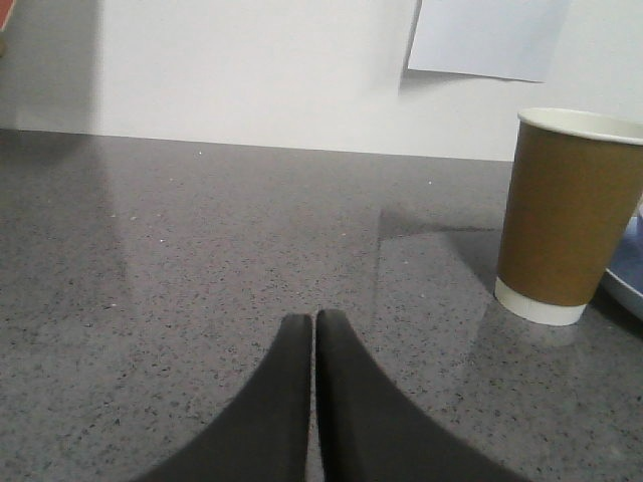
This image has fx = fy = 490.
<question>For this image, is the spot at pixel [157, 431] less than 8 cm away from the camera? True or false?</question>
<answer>false</answer>
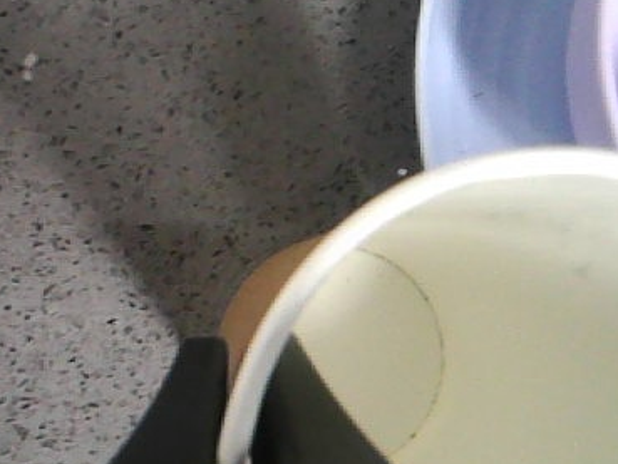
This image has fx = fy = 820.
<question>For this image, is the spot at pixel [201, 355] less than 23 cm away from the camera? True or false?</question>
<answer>true</answer>
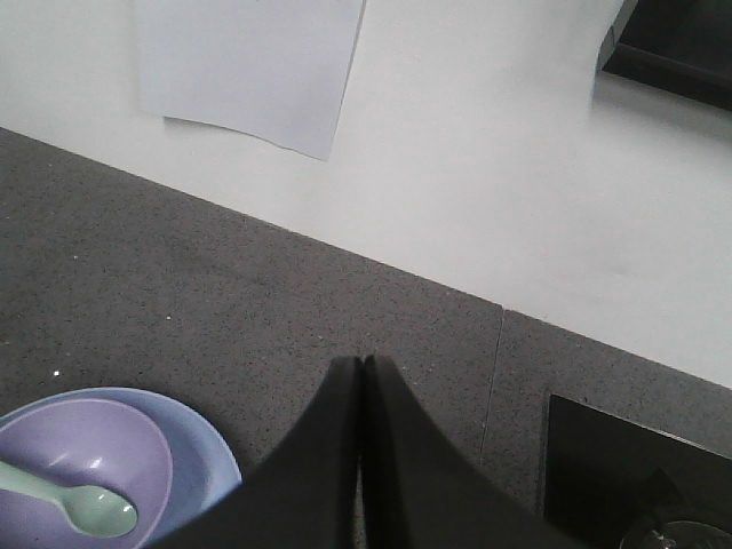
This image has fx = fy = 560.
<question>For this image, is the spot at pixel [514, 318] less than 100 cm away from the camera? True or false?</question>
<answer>true</answer>
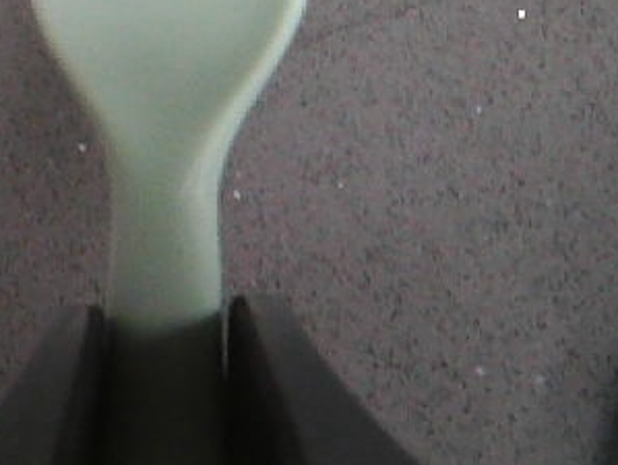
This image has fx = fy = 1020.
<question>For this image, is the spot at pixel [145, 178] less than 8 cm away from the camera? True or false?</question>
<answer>false</answer>
